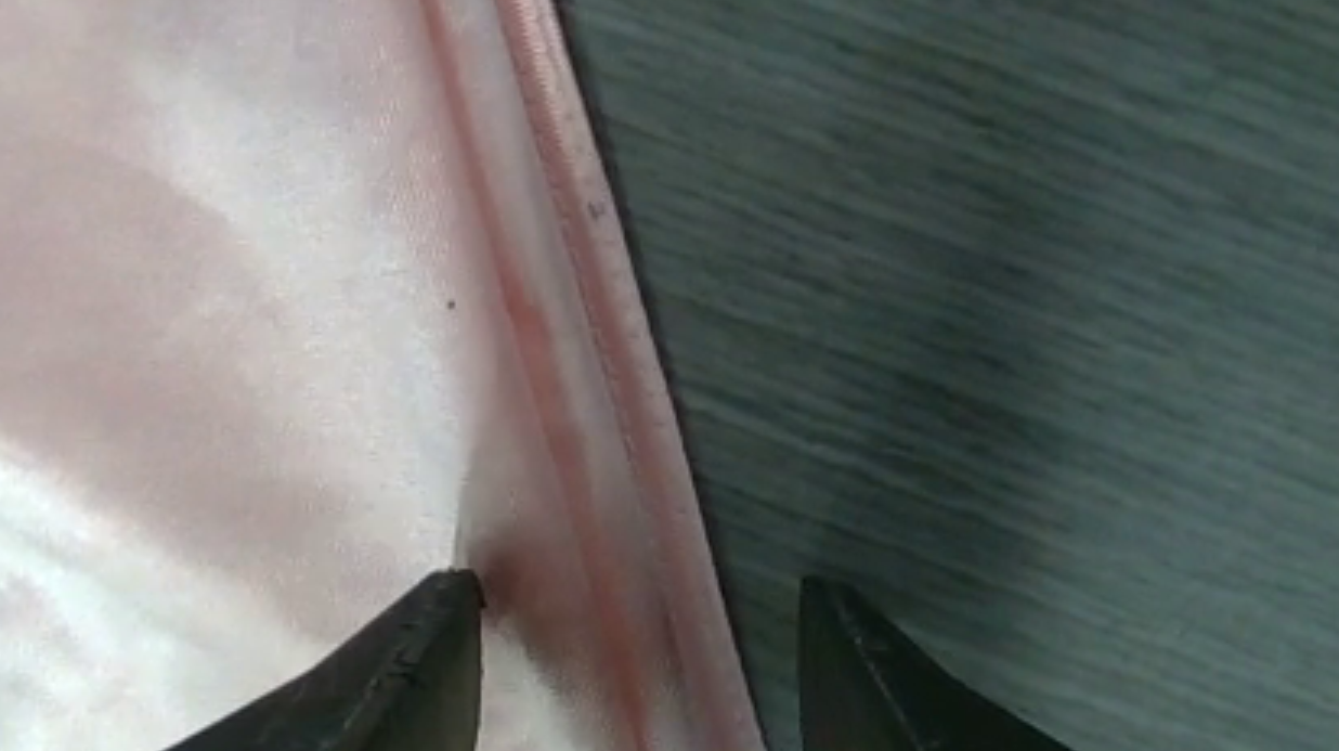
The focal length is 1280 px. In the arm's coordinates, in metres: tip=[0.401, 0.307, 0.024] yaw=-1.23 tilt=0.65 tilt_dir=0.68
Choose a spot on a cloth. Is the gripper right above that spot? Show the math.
Cloth: at (121, 274)
Going straight down, the gripper lands at: (649, 592)
Offset right in the picture ≈ -0.068 m
Offset up in the picture ≈ 0.037 m
Picture right, in the arm's axes = (cos(yaw), sin(yaw)) = (cos(-1.23), sin(-1.23)) = (0.334, -0.942)
Picture up, in the arm's axes = (-sin(yaw), cos(yaw)) = (0.942, 0.334)
Move = offset right × picture right + offset up × picture up = -0.068 × (0.334, -0.942) + 0.037 × (0.942, 0.334) = (0.012, 0.076) m
New position = tip + move = (0.401, 0.307) + (0.012, 0.076) = (0.413, 0.383) m
Length of the move = √(0.012² + 0.076²) = 0.077 m
Lined up (within 0.02 m)? 0.077 ≥ 0.02, so no
